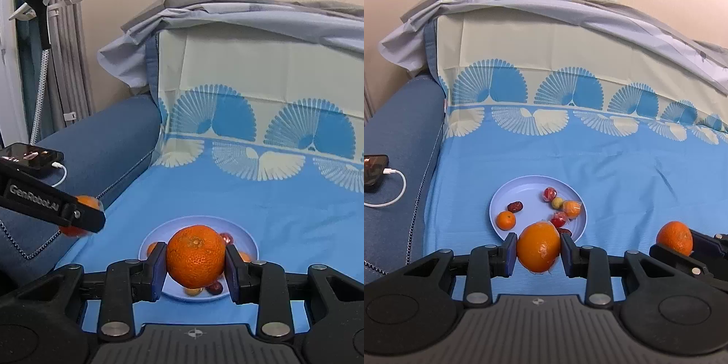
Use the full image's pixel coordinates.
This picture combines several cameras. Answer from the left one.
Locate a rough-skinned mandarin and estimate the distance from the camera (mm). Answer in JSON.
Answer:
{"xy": [195, 256], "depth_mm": 124}

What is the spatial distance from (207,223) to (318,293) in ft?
1.470

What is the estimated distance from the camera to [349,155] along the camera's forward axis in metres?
0.682

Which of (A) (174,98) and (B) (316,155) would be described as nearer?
(B) (316,155)

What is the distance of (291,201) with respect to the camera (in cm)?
57.5

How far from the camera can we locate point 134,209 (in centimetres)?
59.1

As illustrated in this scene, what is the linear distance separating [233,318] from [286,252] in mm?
167

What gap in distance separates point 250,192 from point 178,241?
519 mm

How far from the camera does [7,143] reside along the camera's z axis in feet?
3.487

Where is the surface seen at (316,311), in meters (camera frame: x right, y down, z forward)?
(0.041, 0.040, 0.070)

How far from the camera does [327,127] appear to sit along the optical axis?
2.248 ft

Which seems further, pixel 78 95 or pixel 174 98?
pixel 78 95

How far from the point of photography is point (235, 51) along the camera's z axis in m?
0.714

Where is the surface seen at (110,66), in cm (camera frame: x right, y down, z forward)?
(-24.5, -38.8, 84.5)

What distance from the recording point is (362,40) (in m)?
0.556

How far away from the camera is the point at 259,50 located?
27.10 inches

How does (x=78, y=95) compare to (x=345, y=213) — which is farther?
(x=78, y=95)

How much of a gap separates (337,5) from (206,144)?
627 mm
